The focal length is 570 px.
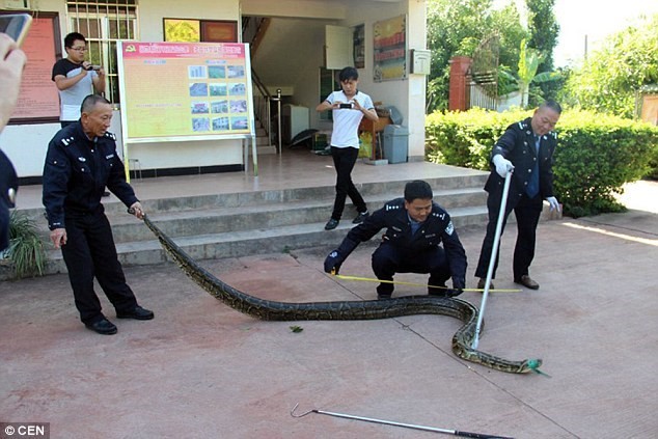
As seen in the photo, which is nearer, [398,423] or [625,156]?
[398,423]

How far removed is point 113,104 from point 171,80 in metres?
1.31

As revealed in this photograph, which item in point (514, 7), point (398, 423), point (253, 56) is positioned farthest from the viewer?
point (514, 7)

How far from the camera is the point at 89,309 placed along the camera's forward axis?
15.0 ft

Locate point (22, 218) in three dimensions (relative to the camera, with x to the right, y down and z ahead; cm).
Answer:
(-349, -1, 646)

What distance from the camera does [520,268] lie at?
5.77m

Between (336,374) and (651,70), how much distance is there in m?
14.7

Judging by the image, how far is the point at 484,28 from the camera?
30.4m

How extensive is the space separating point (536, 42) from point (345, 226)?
27.1m

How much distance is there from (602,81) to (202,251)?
13800mm

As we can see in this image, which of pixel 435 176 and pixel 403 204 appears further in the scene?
pixel 435 176

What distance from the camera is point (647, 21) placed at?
15992 millimetres

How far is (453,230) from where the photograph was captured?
196 inches

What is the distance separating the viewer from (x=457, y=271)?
4.80 m

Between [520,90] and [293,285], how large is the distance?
22.5m

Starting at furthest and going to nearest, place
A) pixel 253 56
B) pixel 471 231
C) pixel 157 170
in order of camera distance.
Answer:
1. pixel 253 56
2. pixel 157 170
3. pixel 471 231

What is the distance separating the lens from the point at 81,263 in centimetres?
447

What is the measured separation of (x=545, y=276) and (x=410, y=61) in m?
6.39

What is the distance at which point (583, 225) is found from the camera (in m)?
8.46

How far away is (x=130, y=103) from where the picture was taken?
27.7 feet

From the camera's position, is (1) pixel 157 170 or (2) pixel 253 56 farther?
(2) pixel 253 56

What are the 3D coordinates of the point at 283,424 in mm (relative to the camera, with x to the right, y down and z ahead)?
(-259, 1180, 3260)

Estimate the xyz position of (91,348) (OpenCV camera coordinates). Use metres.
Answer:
(-1.80, 0.98, 4.31)
